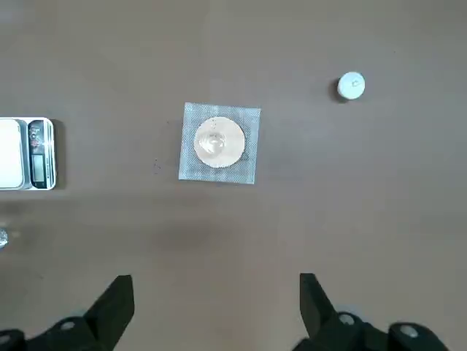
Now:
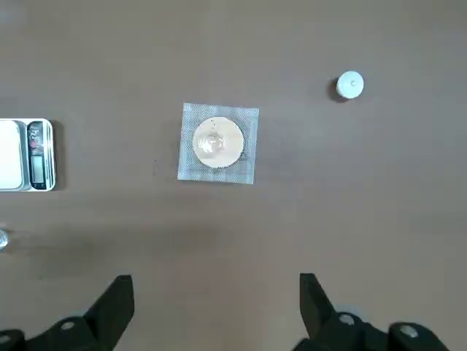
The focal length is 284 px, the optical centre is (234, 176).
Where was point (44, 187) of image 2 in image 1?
[44, 186]
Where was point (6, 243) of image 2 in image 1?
[6, 241]
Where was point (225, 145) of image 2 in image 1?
[226, 145]
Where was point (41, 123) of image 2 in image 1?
[42, 122]
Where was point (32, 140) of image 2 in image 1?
[33, 139]
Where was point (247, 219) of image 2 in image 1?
[248, 219]
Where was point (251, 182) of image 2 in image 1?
[252, 182]
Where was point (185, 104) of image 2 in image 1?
[187, 105]
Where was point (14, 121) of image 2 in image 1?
[15, 119]
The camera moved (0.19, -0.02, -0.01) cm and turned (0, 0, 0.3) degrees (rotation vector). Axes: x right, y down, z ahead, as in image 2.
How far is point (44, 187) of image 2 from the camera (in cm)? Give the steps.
In image 1: (44, 186)
Lens distortion: small
Corrected for the turn = (44, 186) rotated by (0, 0, -0.3) degrees = (44, 187)
Parallax in x = 44 − 44 = 0 px, too small to triangulate
Depth by eye ≈ 57.8 cm
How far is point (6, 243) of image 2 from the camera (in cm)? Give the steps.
In image 1: (6, 241)
Lens distortion: small
Corrected for the turn = (6, 241) rotated by (0, 0, -0.3) degrees = (6, 242)
Parallax in y = 242 − 243 = -1 px, too small to triangulate
Depth by eye ≈ 60.4 cm
